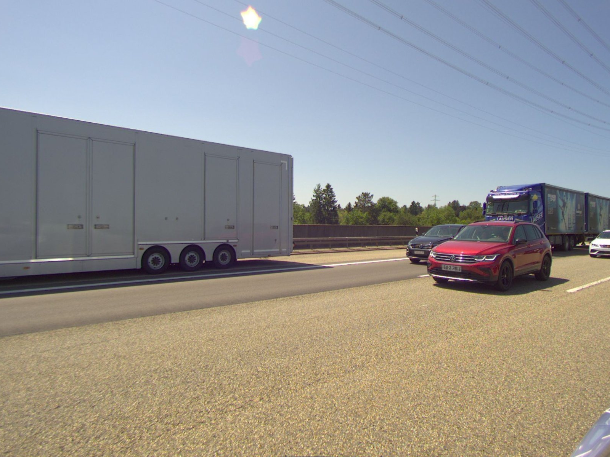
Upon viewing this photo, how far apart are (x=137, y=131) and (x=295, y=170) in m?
5.71

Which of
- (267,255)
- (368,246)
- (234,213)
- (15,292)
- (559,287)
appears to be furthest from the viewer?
(368,246)

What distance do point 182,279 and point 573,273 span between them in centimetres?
1177

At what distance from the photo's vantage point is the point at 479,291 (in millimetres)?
8527

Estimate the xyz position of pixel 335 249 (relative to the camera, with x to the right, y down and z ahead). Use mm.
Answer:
(1650, 1081, 20448)

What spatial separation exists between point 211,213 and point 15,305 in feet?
20.0

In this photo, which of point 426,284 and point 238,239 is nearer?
point 426,284

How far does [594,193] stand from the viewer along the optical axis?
2693 centimetres

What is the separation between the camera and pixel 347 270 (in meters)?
12.0

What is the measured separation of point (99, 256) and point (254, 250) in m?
4.82

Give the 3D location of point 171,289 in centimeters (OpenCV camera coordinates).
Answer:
(-300, 131, 860)

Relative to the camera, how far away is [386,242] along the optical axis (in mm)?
25216

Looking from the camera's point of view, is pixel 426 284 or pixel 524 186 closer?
pixel 426 284

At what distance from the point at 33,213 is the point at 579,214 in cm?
2919

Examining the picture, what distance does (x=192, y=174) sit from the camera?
11.9m

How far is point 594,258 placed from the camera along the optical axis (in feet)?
58.1

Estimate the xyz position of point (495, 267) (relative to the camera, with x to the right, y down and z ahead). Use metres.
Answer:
(4.26, 0.85, 8.38)

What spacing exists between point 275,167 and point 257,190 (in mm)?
1149

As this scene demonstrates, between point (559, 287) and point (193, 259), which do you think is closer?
point (559, 287)

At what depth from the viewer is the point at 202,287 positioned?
8.73 m

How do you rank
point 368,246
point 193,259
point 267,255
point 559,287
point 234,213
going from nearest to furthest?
point 559,287 → point 193,259 → point 234,213 → point 267,255 → point 368,246

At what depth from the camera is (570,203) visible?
2362 cm

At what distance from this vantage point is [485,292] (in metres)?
8.37
